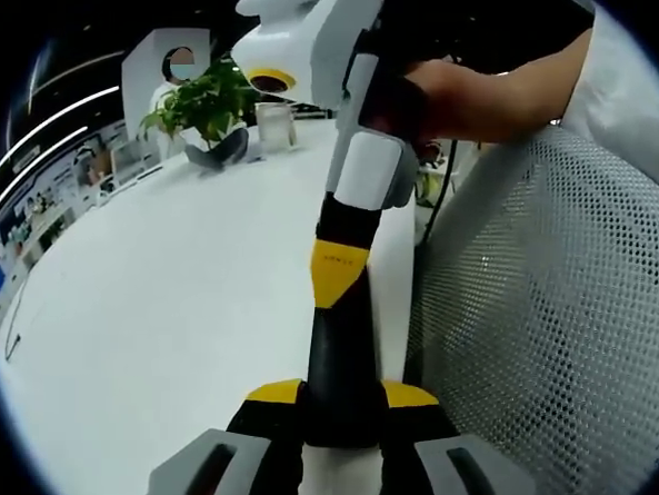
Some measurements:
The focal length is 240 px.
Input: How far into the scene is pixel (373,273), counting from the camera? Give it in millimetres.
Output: The depth is 198 mm.
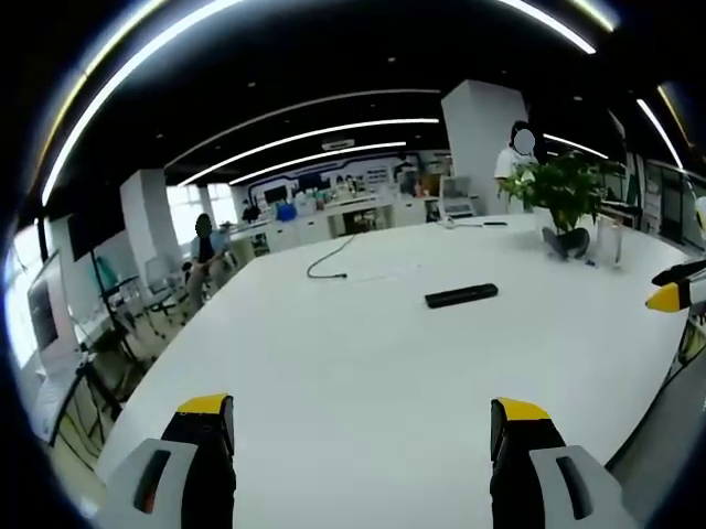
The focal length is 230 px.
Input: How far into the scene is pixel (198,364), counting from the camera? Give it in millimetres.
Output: The depth is 359 mm.
